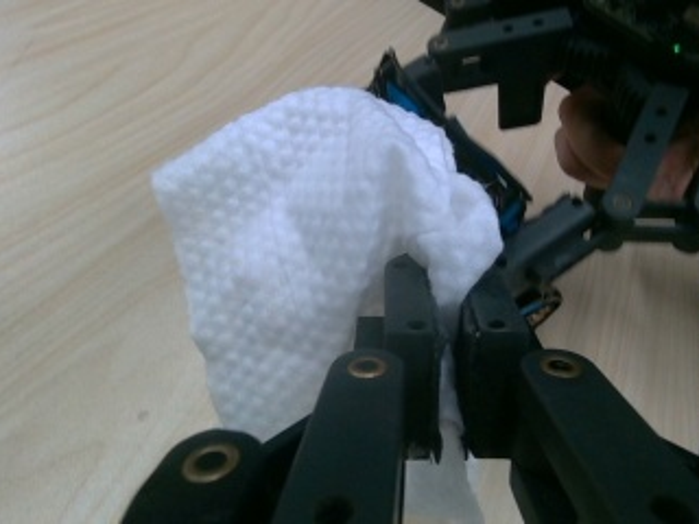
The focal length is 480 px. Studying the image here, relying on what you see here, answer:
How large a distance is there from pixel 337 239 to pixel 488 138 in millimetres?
274

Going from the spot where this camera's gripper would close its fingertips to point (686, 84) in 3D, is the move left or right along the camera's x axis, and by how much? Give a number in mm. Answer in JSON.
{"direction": "right", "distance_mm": 80}

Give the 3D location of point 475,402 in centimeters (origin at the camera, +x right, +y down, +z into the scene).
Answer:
(2.1, 2.3, 7.6)

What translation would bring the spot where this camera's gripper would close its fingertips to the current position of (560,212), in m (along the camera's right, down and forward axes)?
(0.036, -0.021, 0.009)

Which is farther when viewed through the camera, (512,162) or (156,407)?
(512,162)

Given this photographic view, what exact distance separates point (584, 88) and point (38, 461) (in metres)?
0.236

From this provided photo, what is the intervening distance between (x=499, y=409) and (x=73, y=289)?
177 mm

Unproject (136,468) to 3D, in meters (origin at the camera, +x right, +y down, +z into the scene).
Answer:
(-0.070, 0.069, 0.163)

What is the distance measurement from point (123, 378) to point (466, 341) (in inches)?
5.69

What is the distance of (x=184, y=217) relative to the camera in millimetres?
115

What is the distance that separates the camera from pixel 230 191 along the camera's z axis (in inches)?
4.37

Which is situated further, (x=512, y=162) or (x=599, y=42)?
(x=512, y=162)

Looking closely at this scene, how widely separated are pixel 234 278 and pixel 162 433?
0.293ft

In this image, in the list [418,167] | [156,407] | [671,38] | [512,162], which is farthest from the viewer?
[512,162]

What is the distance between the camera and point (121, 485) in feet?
0.523

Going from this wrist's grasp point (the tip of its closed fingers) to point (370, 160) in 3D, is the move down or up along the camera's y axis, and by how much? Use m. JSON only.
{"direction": "up", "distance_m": 0.028}

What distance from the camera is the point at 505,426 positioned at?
0.076 metres

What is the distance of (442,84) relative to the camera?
0.553 feet

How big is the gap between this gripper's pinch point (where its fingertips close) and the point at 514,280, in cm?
2.6

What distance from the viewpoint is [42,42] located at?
10.53 inches

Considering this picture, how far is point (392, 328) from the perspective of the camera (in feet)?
0.247

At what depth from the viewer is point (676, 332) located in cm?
27.5

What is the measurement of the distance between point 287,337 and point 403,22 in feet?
1.223

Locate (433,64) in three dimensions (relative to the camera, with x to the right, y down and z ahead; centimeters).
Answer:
(3.0, -7.0, 16.6)

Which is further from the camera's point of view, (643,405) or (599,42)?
(643,405)

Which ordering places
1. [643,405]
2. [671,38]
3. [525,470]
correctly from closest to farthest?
[525,470] < [671,38] < [643,405]

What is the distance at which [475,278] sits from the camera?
90 millimetres
